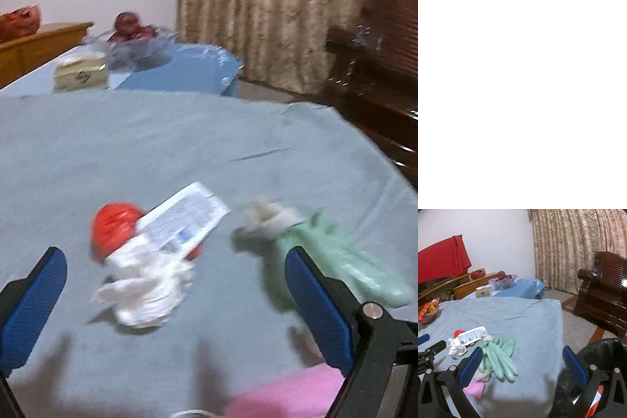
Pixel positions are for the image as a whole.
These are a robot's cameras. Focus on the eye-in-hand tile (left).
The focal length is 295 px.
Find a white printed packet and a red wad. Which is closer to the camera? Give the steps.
White printed packet: pixel (184, 221), depth ≈ 25.1 cm
Red wad: pixel (113, 226), depth ≈ 22.7 cm
Depths: 22.7 < 25.1
Answer: red wad
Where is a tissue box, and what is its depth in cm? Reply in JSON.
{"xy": [81, 76], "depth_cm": 57.1}
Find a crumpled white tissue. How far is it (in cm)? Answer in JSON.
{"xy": [145, 285], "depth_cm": 16.9}
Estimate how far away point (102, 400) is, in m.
0.143
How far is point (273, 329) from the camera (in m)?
0.186
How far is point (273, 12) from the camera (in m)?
1.877
